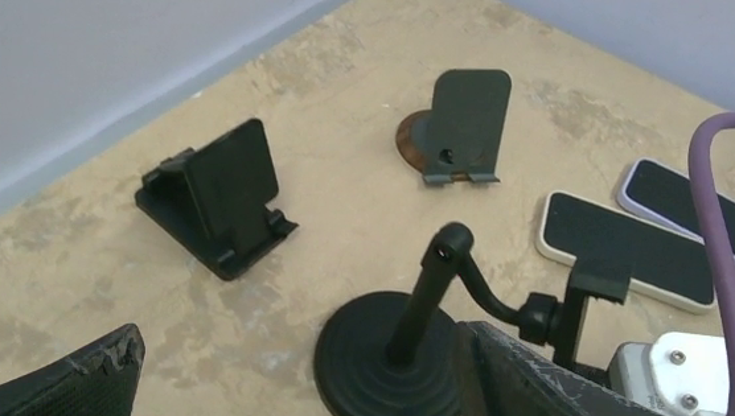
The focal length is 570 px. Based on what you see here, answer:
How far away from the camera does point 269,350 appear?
0.388 m

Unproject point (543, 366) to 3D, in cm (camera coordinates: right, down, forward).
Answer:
(3.5, 3.2, 11.3)

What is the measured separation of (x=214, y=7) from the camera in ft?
1.843

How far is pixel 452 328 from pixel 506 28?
0.453 meters

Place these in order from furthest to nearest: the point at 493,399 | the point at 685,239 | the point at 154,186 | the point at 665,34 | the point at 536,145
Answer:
the point at 665,34
the point at 536,145
the point at 685,239
the point at 154,186
the point at 493,399

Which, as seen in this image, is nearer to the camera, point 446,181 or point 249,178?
point 249,178

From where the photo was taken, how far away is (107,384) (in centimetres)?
12.2

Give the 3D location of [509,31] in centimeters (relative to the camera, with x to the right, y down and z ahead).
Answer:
(17.2, -21.5, 71.7)

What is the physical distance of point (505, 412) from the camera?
0.121 meters

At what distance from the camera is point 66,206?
43.8 centimetres

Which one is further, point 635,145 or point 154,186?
point 635,145

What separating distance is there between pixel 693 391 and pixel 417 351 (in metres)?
0.176

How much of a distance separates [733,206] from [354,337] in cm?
39.9

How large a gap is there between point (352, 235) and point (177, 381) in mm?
179

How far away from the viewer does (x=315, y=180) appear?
1.645ft

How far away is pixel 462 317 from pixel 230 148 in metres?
0.212

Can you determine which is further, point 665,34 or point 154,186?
point 665,34

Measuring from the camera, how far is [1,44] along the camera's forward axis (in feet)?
1.288

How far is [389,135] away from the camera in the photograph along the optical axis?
55.6 cm

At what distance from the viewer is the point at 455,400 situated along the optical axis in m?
0.374

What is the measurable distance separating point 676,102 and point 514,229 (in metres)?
0.316

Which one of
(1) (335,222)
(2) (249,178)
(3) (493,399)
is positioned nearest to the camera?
(3) (493,399)

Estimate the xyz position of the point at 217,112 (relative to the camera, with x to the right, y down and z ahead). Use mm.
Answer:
(-143, -89, 537)
